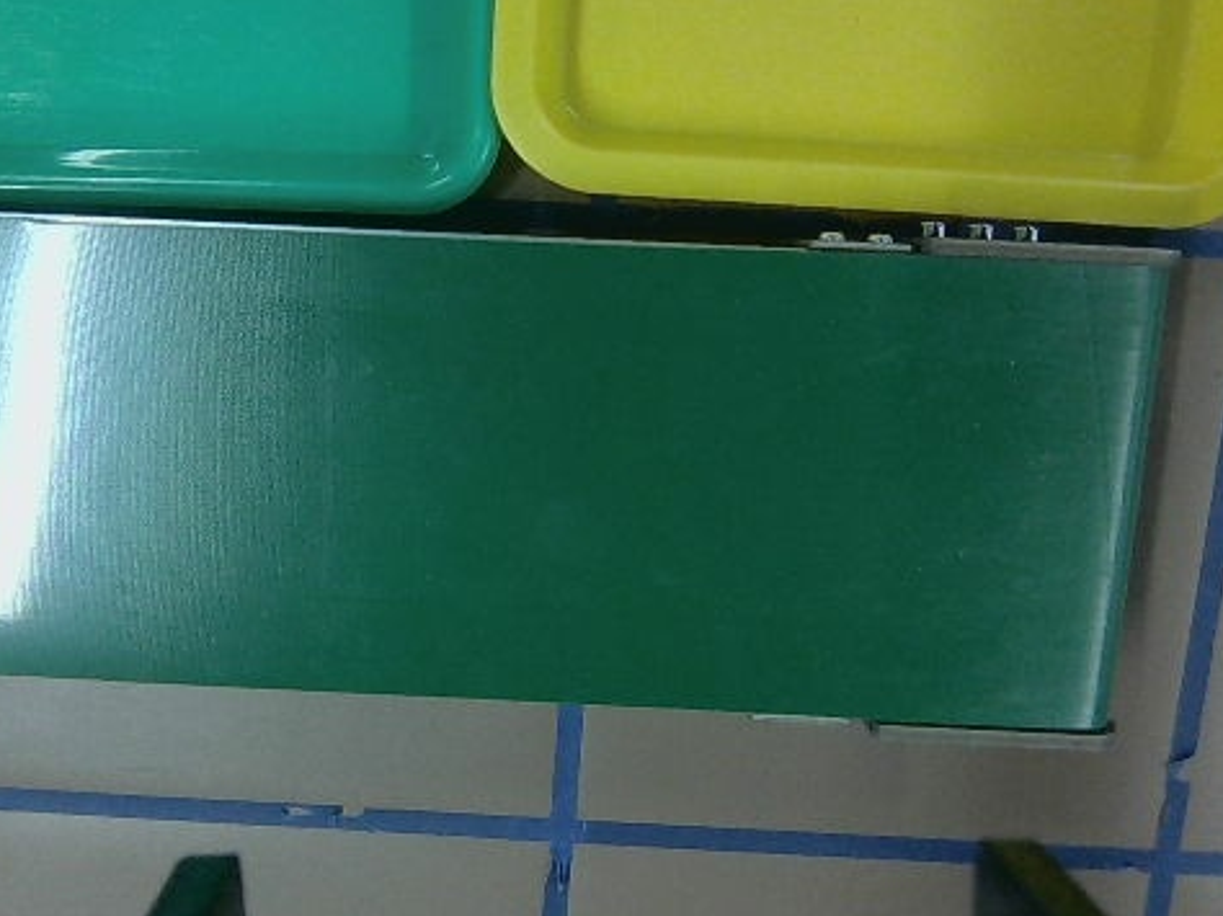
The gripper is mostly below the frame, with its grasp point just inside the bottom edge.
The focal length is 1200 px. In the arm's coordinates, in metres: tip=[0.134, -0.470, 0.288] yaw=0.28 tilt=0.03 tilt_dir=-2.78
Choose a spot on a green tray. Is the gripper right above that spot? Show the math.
Green tray: at (189, 16)
Spot straight below the gripper: (571, 543)
Error right in the image ≈ -0.131 m
Error up in the image ≈ 0.180 m
Image right, in the arm's axes = (cos(yaw), sin(yaw)) = (cos(0.28), sin(0.28)) = (0.961, 0.276)
Image up, in the arm's axes = (-sin(yaw), cos(yaw)) = (-0.276, 0.961)
Move = error right × image right + error up × image up = -0.131 × (0.961, 0.276) + 0.180 × (-0.276, 0.961) = (-0.176, 0.137) m
Goal = tip + move = (0.134, -0.470) + (-0.176, 0.137) = (-0.042, -0.333) m
Length of the move = √((-0.176)² + 0.137²) = 0.223 m
Lined up (within 0.02 m)? 0.223 ≥ 0.02, so no
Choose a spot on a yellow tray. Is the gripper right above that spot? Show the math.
Yellow tray: at (963, 19)
Spot straight below the gripper: (571, 543)
Error right in the image ≈ 0.139 m
Error up in the image ≈ 0.172 m
Image right, in the arm's axes = (cos(yaw), sin(yaw)) = (cos(0.28), sin(0.28)) = (0.961, 0.276)
Image up, in the arm's axes = (-sin(yaw), cos(yaw)) = (-0.276, 0.961)
Move = error right × image right + error up × image up = 0.139 × (0.961, 0.276) + 0.172 × (-0.276, 0.961) = (0.086, 0.204) m
Goal = tip + move = (0.134, -0.470) + (0.086, 0.204) = (0.220, -0.266) m
Length of the move = √(0.086² + 0.204²) = 0.221 m
Lined up (within 0.02 m)? 0.221 ≥ 0.02, so no
